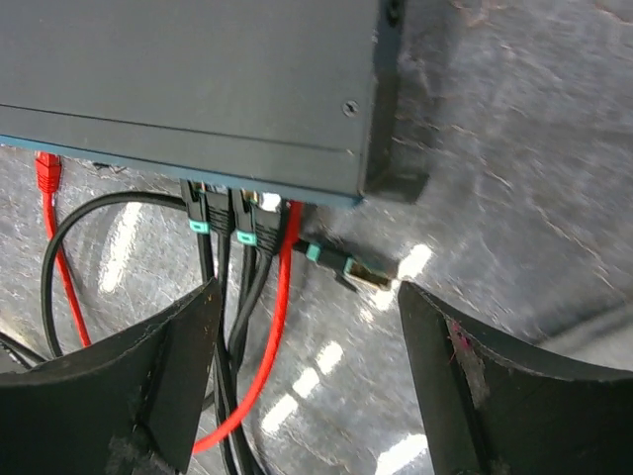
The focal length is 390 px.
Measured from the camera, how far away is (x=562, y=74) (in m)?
0.139

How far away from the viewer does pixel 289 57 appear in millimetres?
131

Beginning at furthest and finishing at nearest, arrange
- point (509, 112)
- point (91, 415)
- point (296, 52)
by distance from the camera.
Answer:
point (509, 112) → point (296, 52) → point (91, 415)

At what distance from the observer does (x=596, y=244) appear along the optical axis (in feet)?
0.503

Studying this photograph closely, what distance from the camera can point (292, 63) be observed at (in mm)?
131

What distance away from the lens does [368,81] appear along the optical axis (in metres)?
0.123

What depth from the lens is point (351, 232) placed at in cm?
19.3

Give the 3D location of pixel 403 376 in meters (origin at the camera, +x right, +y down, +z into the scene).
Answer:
(0.048, 0.076, 0.211)

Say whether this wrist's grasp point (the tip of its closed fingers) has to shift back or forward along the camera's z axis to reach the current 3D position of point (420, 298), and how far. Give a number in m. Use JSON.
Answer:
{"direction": "back", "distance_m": 0.025}

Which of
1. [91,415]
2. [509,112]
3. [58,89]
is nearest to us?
[91,415]

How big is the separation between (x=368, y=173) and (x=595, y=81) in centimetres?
8.7

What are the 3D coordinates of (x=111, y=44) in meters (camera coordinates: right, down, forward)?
(-0.083, -0.079, 0.156)

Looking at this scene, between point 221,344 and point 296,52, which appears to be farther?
point 221,344

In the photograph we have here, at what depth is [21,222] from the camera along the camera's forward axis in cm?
29.8

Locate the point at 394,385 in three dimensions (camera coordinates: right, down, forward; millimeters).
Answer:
(44, 82, 216)

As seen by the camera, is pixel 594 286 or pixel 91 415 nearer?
pixel 91 415

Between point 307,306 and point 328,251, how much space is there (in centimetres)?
4.5

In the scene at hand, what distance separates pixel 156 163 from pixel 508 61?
0.486ft

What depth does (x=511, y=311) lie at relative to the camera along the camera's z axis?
0.176 metres

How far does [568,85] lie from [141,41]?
6.37 inches

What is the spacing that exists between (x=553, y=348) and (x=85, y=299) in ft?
1.026

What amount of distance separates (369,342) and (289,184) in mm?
108

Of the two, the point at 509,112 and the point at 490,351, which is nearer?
the point at 490,351

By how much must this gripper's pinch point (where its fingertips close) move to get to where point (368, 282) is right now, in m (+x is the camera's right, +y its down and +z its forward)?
(0.028, 0.000, 0.036)

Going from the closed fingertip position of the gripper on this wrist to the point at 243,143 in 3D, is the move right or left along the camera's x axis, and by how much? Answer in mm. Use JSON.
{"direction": "left", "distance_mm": 25}

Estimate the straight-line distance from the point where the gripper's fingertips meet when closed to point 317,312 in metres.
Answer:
0.072

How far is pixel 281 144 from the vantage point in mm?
143
